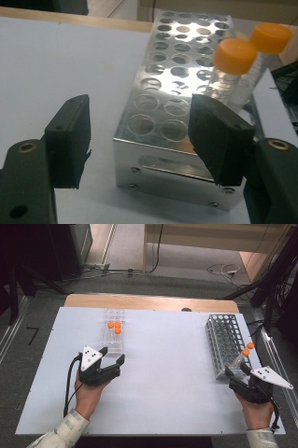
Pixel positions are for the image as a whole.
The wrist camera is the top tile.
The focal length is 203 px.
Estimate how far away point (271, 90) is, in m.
0.286
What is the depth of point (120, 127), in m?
0.143
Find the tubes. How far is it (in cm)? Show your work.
Pixel: (231, 70)
Opposite edges: (213, 61), (241, 75)
Apparent size = √((241 − 213)² + (75 − 61)²) = 31 px
True size ≈ 1.7 cm
Depth = focal length × true size / apparent size = 203 × 1.7 / 31 = 11.1 cm
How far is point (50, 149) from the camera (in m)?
0.074
